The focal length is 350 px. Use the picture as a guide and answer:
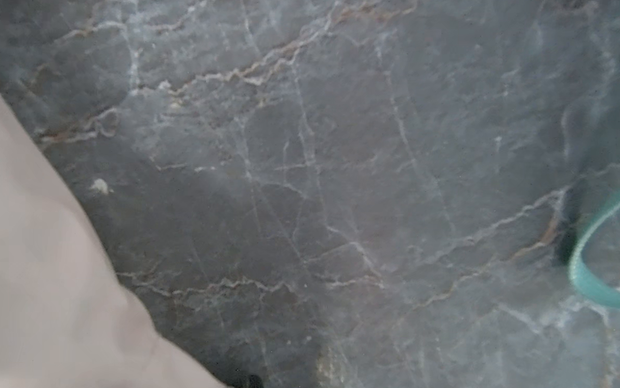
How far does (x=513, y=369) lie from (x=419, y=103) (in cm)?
7.7

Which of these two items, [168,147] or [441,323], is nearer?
[168,147]

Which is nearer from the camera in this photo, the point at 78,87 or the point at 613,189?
the point at 78,87

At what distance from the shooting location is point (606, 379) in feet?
0.402

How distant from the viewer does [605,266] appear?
0.118 metres

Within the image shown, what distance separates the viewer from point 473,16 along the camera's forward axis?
0.335 feet

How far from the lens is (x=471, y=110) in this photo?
0.104 metres

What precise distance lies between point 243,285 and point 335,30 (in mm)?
65

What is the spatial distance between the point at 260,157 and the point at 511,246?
0.242 feet

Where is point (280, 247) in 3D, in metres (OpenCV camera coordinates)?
(-0.009, 0.014, 0.094)

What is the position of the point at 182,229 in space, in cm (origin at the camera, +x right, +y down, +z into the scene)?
(-3.4, 0.9, 8.7)

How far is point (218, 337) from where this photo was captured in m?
0.092

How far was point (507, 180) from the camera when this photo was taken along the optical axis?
0.356 ft

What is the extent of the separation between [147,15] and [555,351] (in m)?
0.142

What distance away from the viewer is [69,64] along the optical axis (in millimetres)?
77

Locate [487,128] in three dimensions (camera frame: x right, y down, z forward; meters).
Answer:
(0.045, -0.016, 0.106)

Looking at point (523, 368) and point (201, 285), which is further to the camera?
point (523, 368)

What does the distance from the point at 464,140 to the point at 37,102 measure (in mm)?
111

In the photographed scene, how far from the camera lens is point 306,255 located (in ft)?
0.316

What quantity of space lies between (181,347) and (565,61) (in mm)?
124

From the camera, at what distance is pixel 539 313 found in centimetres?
11.5
